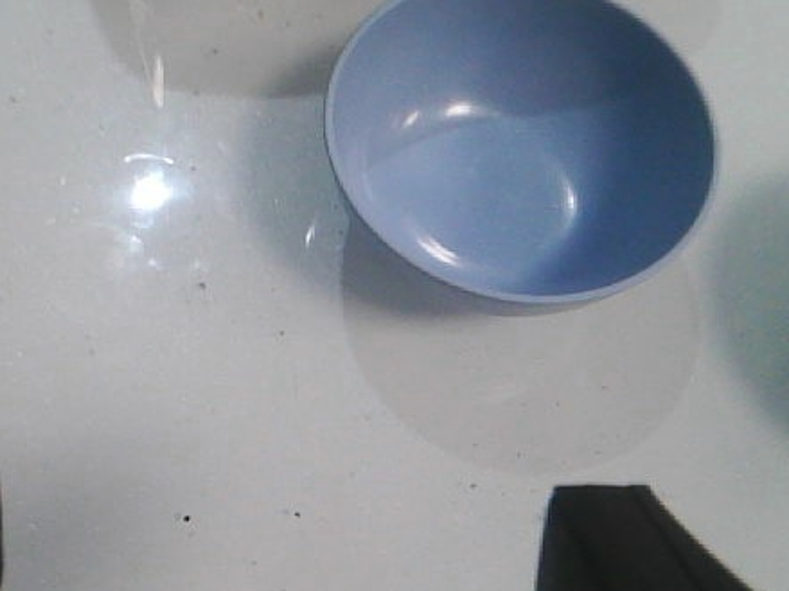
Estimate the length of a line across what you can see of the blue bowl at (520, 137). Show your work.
Real size ≈ 13.1 cm
Edges: (343, 50), (692, 224)
Size in the image = √((692 − 343)² + (224 − 50)²) = 390 px
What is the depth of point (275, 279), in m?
0.337
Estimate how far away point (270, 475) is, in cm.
30.9
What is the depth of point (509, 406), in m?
0.322
